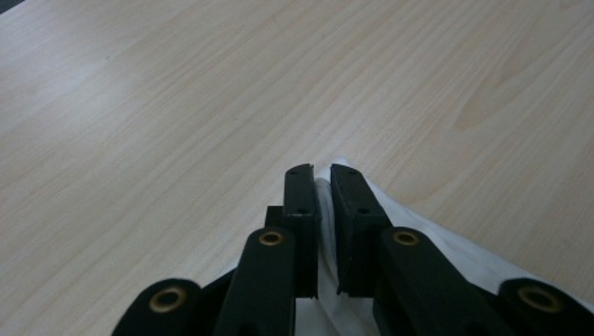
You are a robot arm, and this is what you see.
| sensor-to-pixel [128, 266] distance (inches) | 7 |
| pixel [210, 23] depth estimate (inches) | 10 |
| camera-to-pixel [42, 310] distance (inches) | 6 |
| estimated depth of pixel [255, 172] (inches) | 7 |
| pixel [119, 273] distance from viewpoint (inches) | 7 |
| sensor-to-pixel [482, 237] distance (inches) | 7 |
